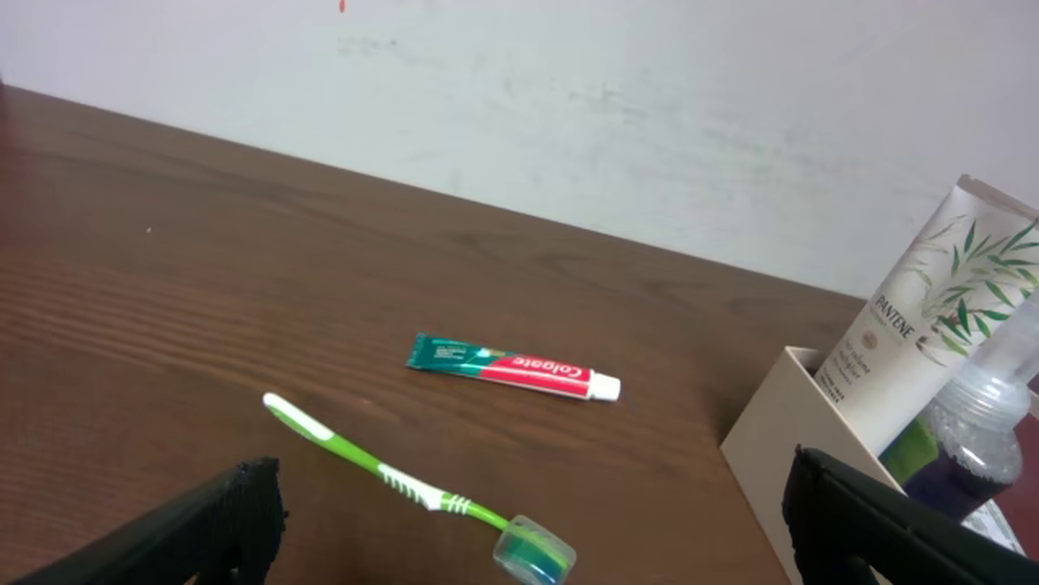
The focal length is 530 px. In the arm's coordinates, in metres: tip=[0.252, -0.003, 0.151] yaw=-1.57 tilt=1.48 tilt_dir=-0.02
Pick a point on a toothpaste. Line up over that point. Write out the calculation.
Toothpaste: pixel (513, 366)
Where the gripper would land: below the image
Offset right in the image ≈ 0.035 m
Offset up in the image ≈ 0.221 m
Image right, in the arm's axes = (cos(yaw), sin(yaw)) = (cos(-1.57), sin(-1.57)) = (0.001, -1.000)
Image up, in the arm's axes = (-sin(yaw), cos(yaw)) = (1.000, 0.001)
Move = offset right × image right + offset up × image up = 0.035 × (0.001, -1.000) + 0.221 × (1.000, 0.001) = (0.221, -0.035) m
New position = tip + move = (0.252, -0.003) + (0.221, -0.035) = (0.473, -0.038) m
Length of the move = √(0.221² + (-0.035)²) = 0.224 m
Lined up to begin with (within 0.02 m)? 0.224 ≥ 0.02, so no
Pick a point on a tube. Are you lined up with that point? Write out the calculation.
Tube: pixel (934, 309)
Where the gripper would land: below the image
Offset right in the image ≈ 0.199 m
Offset up in the image ≈ 0.142 m
Image right, in the arm's axes = (cos(yaw), sin(yaw)) = (cos(-1.57), sin(-1.57)) = (0.001, -1.000)
Image up, in the arm's axes = (-sin(yaw), cos(yaw)) = (1.000, 0.001)
Move = offset right × image right + offset up × image up = 0.199 × (0.001, -1.000) + 0.142 × (1.000, 0.001) = (0.142, -0.199) m
New position = tip + move = (0.252, -0.003) + (0.142, -0.199) = (0.394, -0.202) m
Length of the move = √(0.142² + (-0.199)²) = 0.244 m
Lined up (within 0.02 m)? 0.244 ≥ 0.02, so no
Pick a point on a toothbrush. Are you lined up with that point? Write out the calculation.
Toothbrush: pixel (406, 478)
Where the gripper would land: below the image
Offset right in the image ≈ -0.019 m
Offset up in the image ≈ 0.122 m
Image right, in the arm's axes = (cos(yaw), sin(yaw)) = (cos(-1.57), sin(-1.57)) = (0.001, -1.000)
Image up, in the arm's axes = (-sin(yaw), cos(yaw)) = (1.000, 0.001)
Move = offset right × image right + offset up × image up = -0.019 × (0.001, -1.000) + 0.122 × (1.000, 0.001) = (0.122, 0.019) m
New position = tip + move = (0.252, -0.003) + (0.122, 0.019) = (0.374, 0.016) m
Length of the move = √(0.122² + 0.019²) = 0.123 m
Lined up (within 0.02 m)? 0.123 ≥ 0.02, so no
